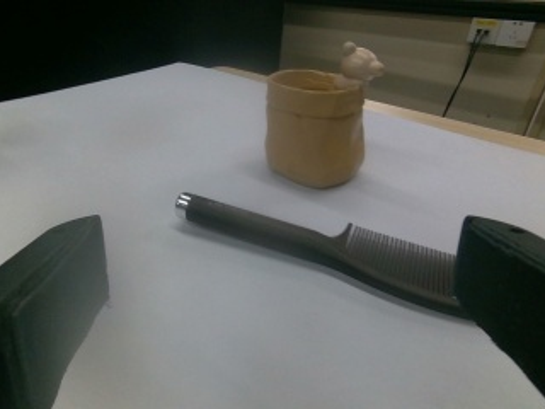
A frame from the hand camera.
Need depth of the pot at (315, 128) from the camera. (in m)
=> Around 0.278 m
Need depth of the comb at (310, 237) from the camera. (in m)
=> Around 0.230 m
Need depth of the spot at (75, 126) from the camera. (in m)
=> Around 0.405 m
Need depth of the spot at (108, 249) from the camera. (in m)
=> Around 0.234 m
